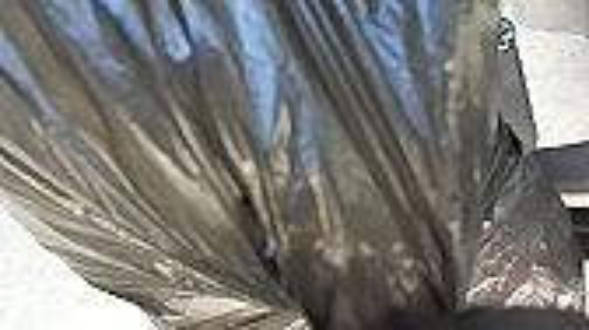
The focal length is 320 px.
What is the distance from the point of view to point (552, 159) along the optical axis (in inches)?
7.11

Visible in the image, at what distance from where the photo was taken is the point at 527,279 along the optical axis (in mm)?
136

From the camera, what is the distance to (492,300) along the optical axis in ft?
0.44

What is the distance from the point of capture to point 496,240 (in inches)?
5.19

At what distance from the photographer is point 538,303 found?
0.14 metres

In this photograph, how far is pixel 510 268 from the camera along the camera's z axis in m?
0.13

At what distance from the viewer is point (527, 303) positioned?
0.14 m

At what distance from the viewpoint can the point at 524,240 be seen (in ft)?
0.44
